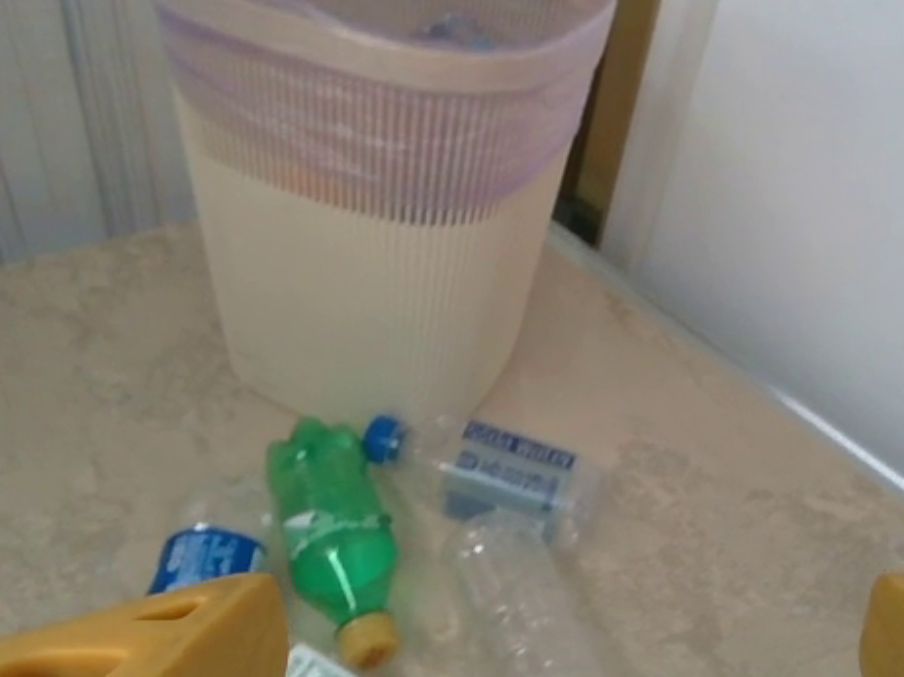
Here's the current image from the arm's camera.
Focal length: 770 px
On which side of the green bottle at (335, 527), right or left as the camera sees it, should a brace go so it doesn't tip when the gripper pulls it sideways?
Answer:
right
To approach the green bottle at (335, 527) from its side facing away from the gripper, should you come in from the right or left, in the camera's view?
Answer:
left
